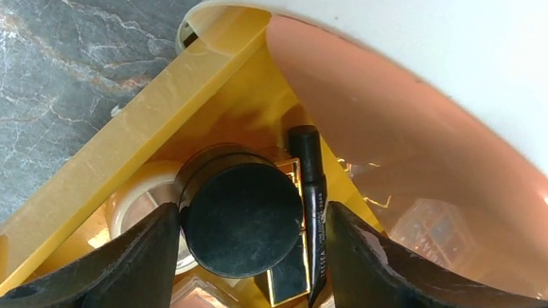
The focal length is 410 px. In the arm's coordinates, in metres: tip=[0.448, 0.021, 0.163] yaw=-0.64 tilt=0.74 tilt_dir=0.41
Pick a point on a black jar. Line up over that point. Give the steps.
Black jar: pixel (238, 236)
Spot straight below the gripper: (250, 212)
Offset right in the picture ≈ -0.007 m
Offset up in the picture ≈ -0.005 m
Picture right, in the arm's axes = (cos(yaw), sin(yaw)) = (cos(-0.64), sin(-0.64)) = (0.802, -0.597)
Picture up, in the arm's axes = (-sin(yaw), cos(yaw)) = (0.597, 0.802)
Move = offset right × picture right + offset up × picture up = -0.007 × (0.802, -0.597) + (-0.005) × (0.597, 0.802) = (-0.009, 0.000) m
Goal = tip + move = (0.448, 0.021) + (-0.009, 0.000) = (0.439, 0.021) m
Distance to move = √((-0.009)² + 0.000²) = 0.009 m
Lined up already (within 0.02 m)? 0.009 < 0.02, so yes
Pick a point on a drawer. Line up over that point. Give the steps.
Drawer: pixel (124, 135)
Spot straight below the gripper: (250, 212)
Offset right in the picture ≈ -0.041 m
Offset up in the picture ≈ 0.030 m
Picture right, in the arm's axes = (cos(yaw), sin(yaw)) = (cos(-0.64), sin(-0.64)) = (0.802, -0.597)
Picture up, in the arm's axes = (-sin(yaw), cos(yaw)) = (0.597, 0.802)
Move = offset right × picture right + offset up × picture up = -0.041 × (0.802, -0.597) + 0.030 × (0.597, 0.802) = (-0.015, 0.049) m
Goal = tip + move = (0.448, 0.021) + (-0.015, 0.049) = (0.433, 0.070) m
Distance to move = √((-0.015)² + 0.049²) = 0.051 m
Lined up already (within 0.02 m)? 0.051 ≥ 0.02, so no
